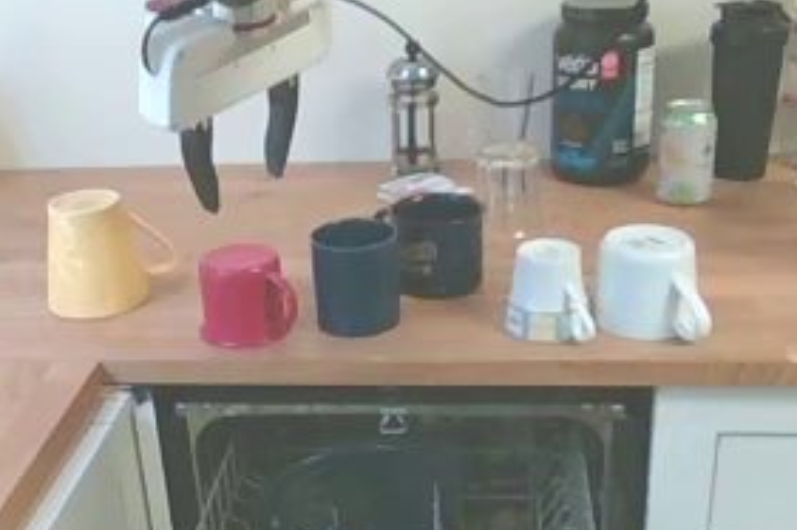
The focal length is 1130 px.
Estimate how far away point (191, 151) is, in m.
0.945
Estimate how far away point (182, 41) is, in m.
0.856
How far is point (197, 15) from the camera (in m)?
0.876
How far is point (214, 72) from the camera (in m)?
0.895
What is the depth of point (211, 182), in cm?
95.7
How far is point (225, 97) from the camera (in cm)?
91.7
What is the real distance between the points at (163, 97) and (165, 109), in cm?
0.9
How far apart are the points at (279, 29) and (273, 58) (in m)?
0.024
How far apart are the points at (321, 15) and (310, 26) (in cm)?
1.4
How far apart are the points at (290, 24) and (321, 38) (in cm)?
4.4
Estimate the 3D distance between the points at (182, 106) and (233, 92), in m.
0.058
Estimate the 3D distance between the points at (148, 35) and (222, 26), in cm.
6.6
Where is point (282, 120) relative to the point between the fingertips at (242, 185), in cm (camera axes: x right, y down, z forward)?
3.6, -5.6, -1.3
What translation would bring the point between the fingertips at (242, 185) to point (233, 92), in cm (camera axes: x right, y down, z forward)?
-0.3, -6.8, -8.9
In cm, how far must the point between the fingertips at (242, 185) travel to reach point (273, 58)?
12.4
